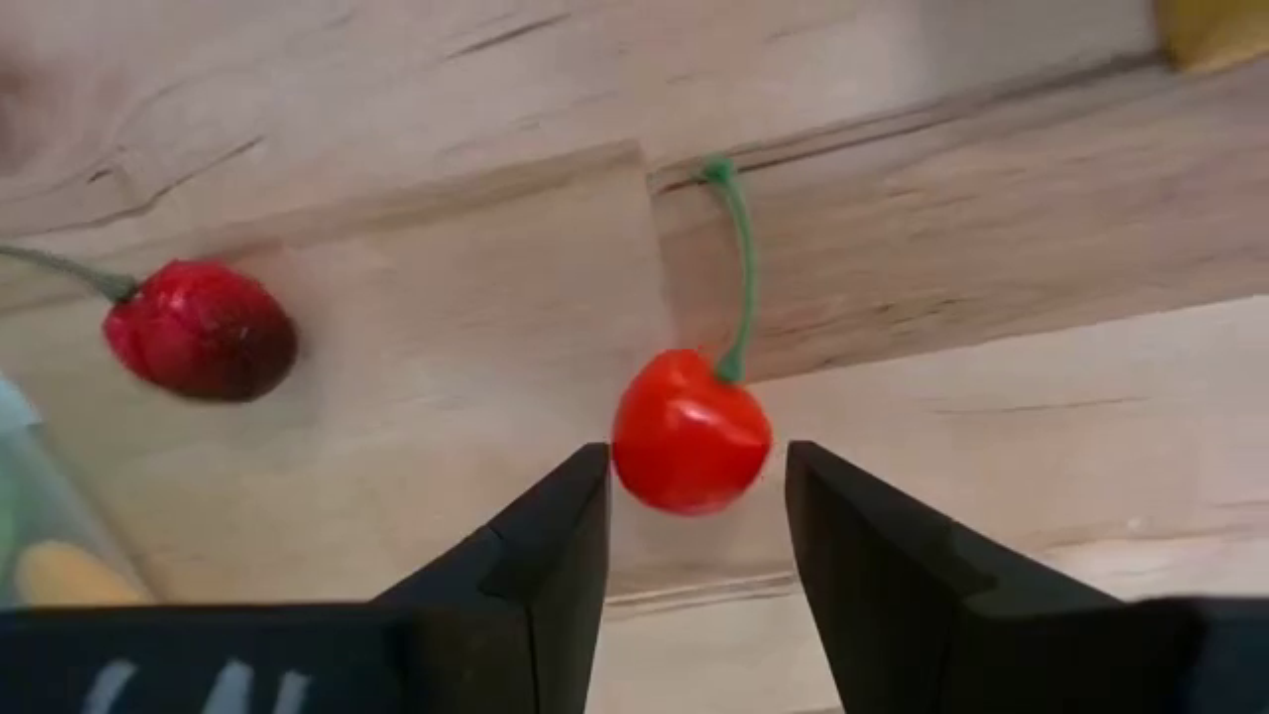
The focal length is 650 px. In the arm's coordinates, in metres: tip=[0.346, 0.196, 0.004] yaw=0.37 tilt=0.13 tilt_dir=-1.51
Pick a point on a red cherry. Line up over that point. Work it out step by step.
Red cherry: pixel (694, 427)
Where the gripper would land: (709, 467)
Gap right in the image: about -0.003 m
Gap up in the image: about 0.011 m
Image right, in the arm's axes = (cos(yaw), sin(yaw)) = (cos(0.37), sin(0.37)) = (0.932, 0.362)
Image up, in the arm's axes = (-sin(yaw), cos(yaw)) = (-0.362, 0.932)
Move = gap right * image right + gap up * image up = -0.003 * (0.932, 0.362) + 0.011 * (-0.362, 0.932) = (-0.007, 0.009) m
New position = tip + move = (0.346, 0.196) + (-0.007, 0.009) = (0.339, 0.205) m
Length of the move = sqrt((-0.007)^2 + 0.009^2) = 0.011 m
Lined up to begin with (within 0.02 m)? 0.011 < 0.02, so yes
